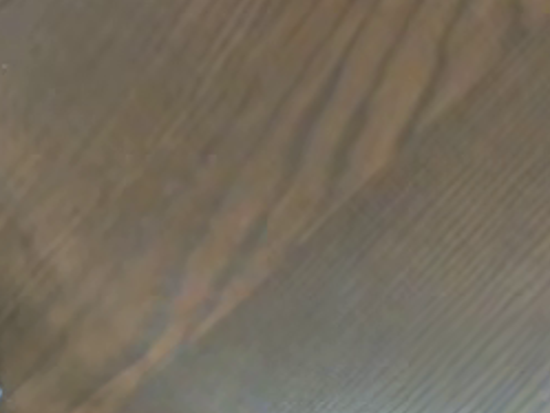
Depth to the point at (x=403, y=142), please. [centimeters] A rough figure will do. The camera is separated from the point at (x=403, y=142) by 35 centimeters.
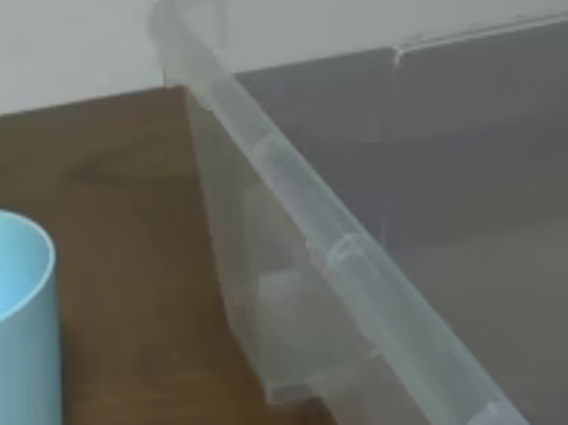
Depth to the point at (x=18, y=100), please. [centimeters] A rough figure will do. The camera is separated from the point at (x=18, y=100) by 59 centimeters.
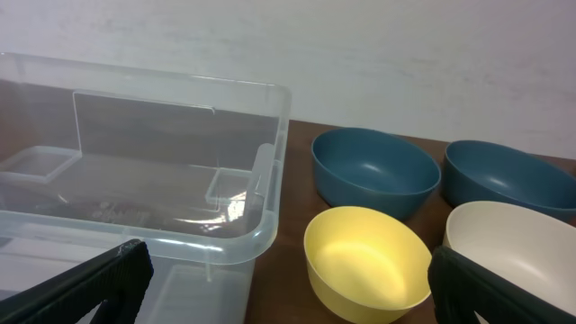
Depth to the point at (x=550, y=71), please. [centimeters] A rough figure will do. The camera is separated from the point at (x=550, y=71) by 53 centimeters.
